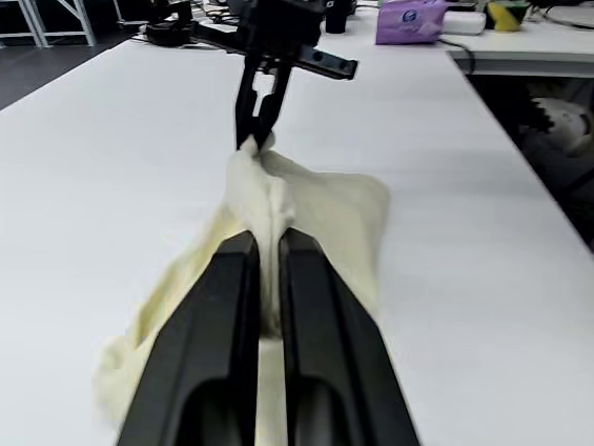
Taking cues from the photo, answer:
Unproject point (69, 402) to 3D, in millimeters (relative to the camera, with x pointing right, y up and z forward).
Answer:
(-136, -108, 185)

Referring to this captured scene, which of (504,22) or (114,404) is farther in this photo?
(504,22)

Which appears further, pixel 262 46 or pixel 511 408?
pixel 262 46

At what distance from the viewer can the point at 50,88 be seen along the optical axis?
57.0cm

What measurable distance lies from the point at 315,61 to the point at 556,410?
265 mm

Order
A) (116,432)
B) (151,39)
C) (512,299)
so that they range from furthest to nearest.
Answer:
1. (151,39)
2. (512,299)
3. (116,432)

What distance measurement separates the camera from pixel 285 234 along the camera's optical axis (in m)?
0.088

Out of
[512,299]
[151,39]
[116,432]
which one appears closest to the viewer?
[116,432]

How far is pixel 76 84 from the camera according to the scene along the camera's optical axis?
0.586m

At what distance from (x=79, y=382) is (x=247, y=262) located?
196mm

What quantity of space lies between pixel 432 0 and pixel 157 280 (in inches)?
32.88

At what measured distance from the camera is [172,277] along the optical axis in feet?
0.794

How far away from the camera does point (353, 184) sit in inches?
12.45

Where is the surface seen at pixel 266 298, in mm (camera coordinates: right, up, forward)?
(-8, -19, 81)

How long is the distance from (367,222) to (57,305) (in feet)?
0.842

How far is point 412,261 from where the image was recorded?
25.8cm

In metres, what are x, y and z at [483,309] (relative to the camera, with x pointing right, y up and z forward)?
(0.130, -0.061, 0.224)

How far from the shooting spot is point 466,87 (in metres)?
0.549

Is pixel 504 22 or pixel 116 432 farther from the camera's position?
pixel 504 22

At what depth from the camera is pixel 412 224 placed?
291 millimetres

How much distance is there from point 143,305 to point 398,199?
0.810 ft

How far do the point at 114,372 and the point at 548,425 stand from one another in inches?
9.72

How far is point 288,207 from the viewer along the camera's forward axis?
97mm
